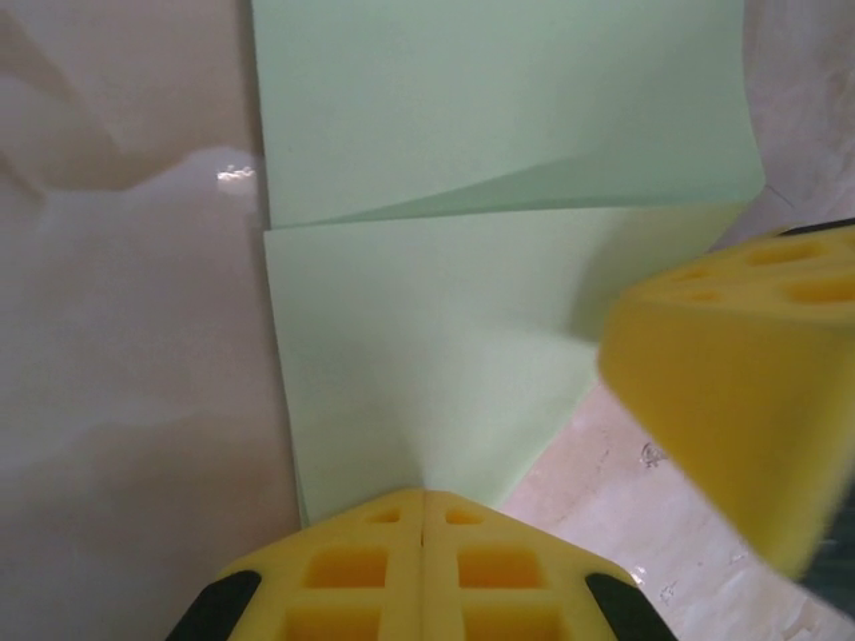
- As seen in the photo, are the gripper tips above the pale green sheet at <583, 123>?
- No.
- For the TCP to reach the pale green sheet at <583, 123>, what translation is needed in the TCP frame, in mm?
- That's 27 mm right, 64 mm up and 27 mm forward.
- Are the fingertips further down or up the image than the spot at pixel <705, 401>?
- The fingertips are further down in the image.
